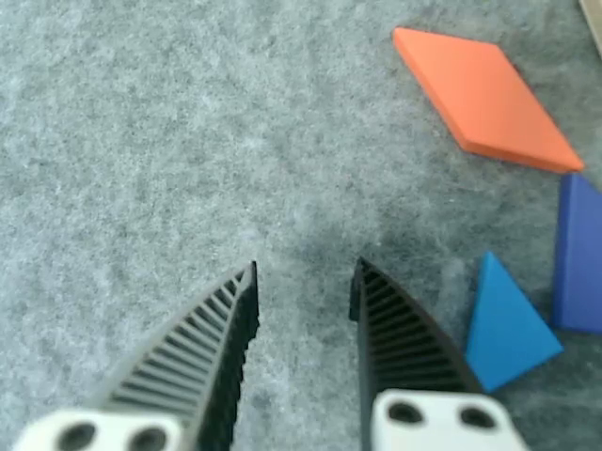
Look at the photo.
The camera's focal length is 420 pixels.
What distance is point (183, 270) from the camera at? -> Roughly 16 cm.
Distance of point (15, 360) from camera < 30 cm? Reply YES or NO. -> YES.
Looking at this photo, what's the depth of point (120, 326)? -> Roughly 16 cm.
